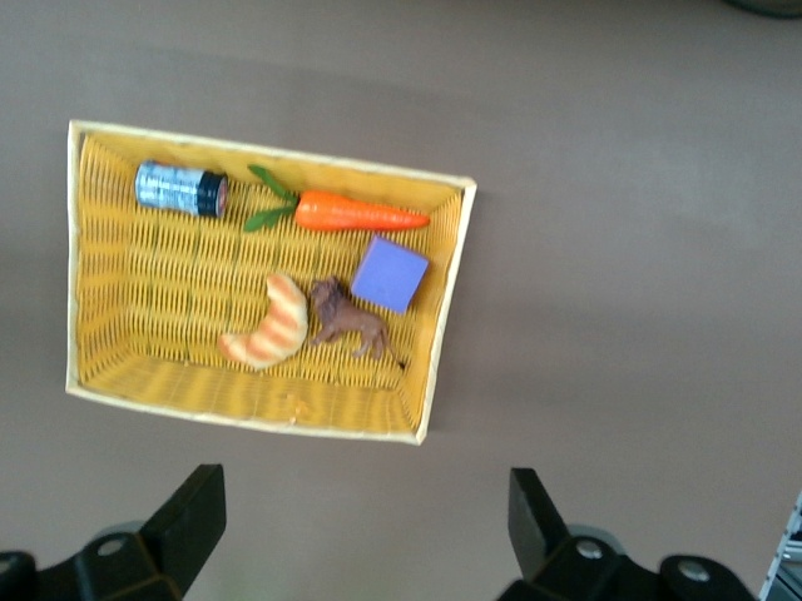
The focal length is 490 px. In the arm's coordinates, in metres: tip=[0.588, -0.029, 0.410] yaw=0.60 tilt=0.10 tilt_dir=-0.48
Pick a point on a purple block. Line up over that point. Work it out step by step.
Purple block: at (391, 269)
Spot straight below the gripper: (373, 291)
Error right in the picture: about 0.019 m
Error up in the picture: about 0.022 m
Picture right, in the arm's axes = (cos(yaw), sin(yaw)) = (cos(0.60), sin(0.60)) = (0.825, 0.565)
Picture up, in the arm's axes = (-sin(yaw), cos(yaw)) = (-0.565, 0.825)
Move = error right * picture right + error up * picture up = 0.019 * (0.825, 0.565) + 0.022 * (-0.565, 0.825) = (0.003, 0.029) m
Target = tip + move = (0.588, -0.029) + (0.003, 0.029) = (0.591, 0.000) m
Distance to move = sqrt(0.003^2 + 0.029^2) = 0.029 m
Lined up before the move (within 0.02 m)? 0.029 >= 0.02, so no
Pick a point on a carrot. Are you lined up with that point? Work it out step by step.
Carrot: at (323, 212)
Spot straight below the gripper: (373, 291)
Error right in the picture: about -0.050 m
Error up in the picture: about 0.081 m
Picture right, in the arm's axes = (cos(yaw), sin(yaw)) = (cos(0.60), sin(0.60)) = (0.825, 0.565)
Picture up, in the arm's axes = (-sin(yaw), cos(yaw)) = (-0.565, 0.825)
Move = error right * picture right + error up * picture up = -0.050 * (0.825, 0.565) + 0.081 * (-0.565, 0.825) = (-0.087, 0.039) m
Target = tip + move = (0.588, -0.029) + (-0.087, 0.039) = (0.501, 0.010) m
Distance to move = sqrt((-0.087)^2 + 0.039^2) = 0.095 m
Lined up (within 0.02 m)? 0.095 >= 0.02, so no
